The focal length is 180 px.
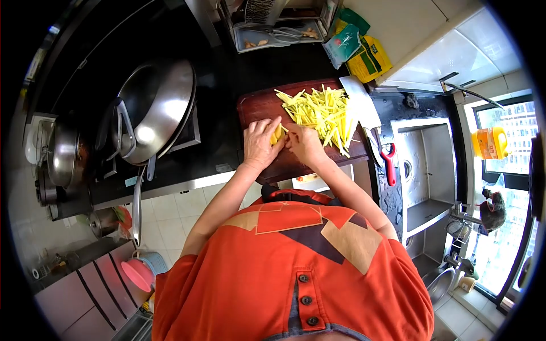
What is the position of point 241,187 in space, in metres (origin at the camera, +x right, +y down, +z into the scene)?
(-0.078, 0.023, 0.398)

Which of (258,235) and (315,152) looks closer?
(258,235)

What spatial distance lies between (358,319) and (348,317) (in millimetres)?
13

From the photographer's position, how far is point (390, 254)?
0.207 metres

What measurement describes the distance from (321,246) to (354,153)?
0.327 metres

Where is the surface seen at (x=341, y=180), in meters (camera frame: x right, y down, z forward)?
(0.138, 0.007, 0.346)

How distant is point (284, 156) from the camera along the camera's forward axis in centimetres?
46.7

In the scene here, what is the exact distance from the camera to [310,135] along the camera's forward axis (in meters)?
0.364

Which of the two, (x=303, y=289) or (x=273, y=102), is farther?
(x=273, y=102)

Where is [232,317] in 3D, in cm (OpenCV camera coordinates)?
(-4.9, 15.9, 14.7)

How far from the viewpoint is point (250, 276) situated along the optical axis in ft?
0.632

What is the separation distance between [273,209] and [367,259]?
16.3 cm

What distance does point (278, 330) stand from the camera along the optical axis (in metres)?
0.134

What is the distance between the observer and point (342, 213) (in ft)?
0.869

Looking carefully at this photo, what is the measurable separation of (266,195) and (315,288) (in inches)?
9.59

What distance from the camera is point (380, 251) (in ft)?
0.679

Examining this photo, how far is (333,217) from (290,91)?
364mm

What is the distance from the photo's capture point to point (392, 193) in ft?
1.625

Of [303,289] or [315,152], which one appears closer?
[303,289]

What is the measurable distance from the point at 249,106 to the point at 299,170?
22.8cm

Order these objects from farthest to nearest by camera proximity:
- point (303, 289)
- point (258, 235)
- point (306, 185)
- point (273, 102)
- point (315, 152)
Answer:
point (306, 185), point (273, 102), point (315, 152), point (258, 235), point (303, 289)

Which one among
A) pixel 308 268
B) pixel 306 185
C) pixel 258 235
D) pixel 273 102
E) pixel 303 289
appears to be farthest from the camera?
pixel 306 185

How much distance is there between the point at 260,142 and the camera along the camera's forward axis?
0.404 metres
